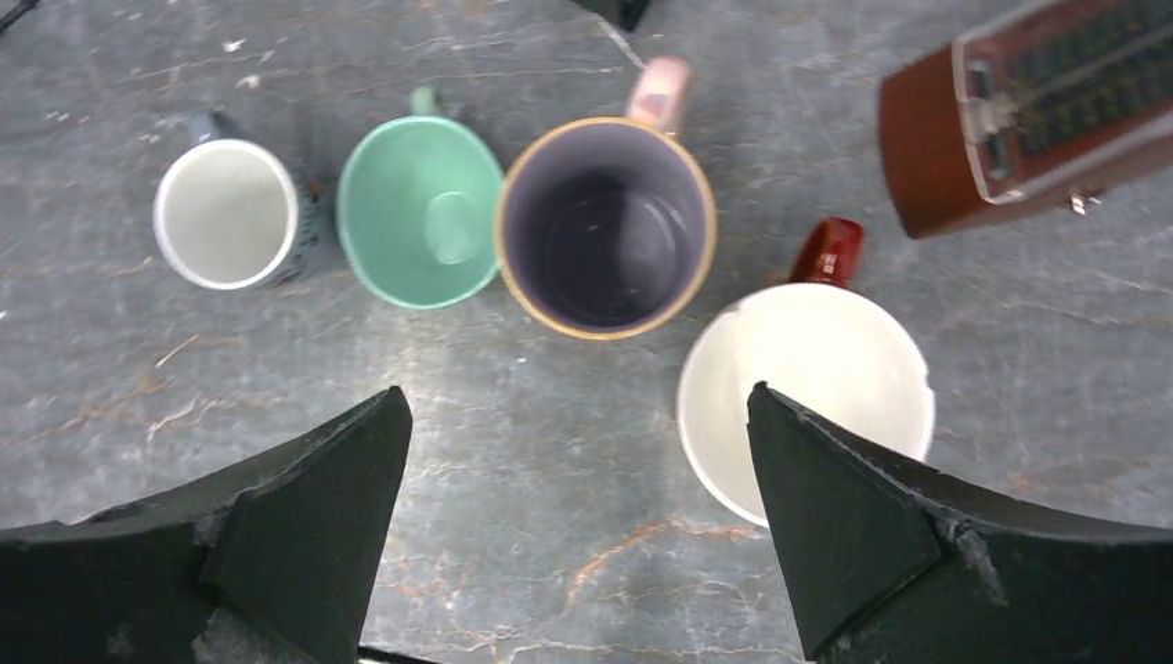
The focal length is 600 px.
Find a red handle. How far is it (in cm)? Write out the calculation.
Position in the image: (829, 256)
Edge pixels: (819, 283), (840, 218)
Span in pixels = sqrt((840 - 819)**2 + (283 - 218)**2) = 68 px
True span ~ 3.1 cm
Depth = focal length * true span / span in pixels = 600 * 3.1 / 68 = 27.4 cm
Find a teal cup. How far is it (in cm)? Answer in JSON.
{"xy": [421, 173], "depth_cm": 33.0}
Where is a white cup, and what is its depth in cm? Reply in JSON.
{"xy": [242, 224], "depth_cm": 31.4}
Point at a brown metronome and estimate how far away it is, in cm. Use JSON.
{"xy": [1028, 114], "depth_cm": 25.0}
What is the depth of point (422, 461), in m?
0.361
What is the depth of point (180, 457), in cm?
37.2
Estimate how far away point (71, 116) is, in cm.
36.9
